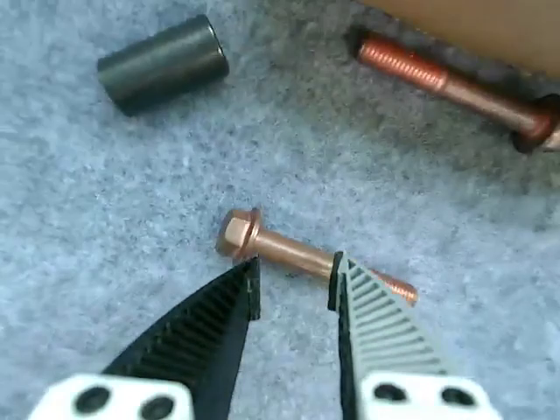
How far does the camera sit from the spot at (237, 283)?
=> Looks like 4.5 inches.
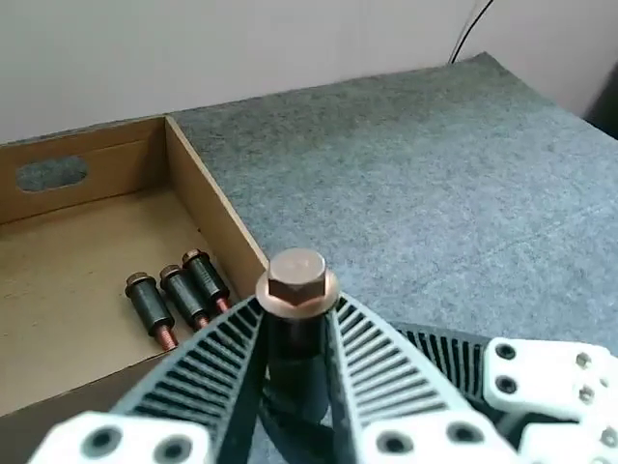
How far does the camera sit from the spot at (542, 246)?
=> Looks like 15.7 inches.
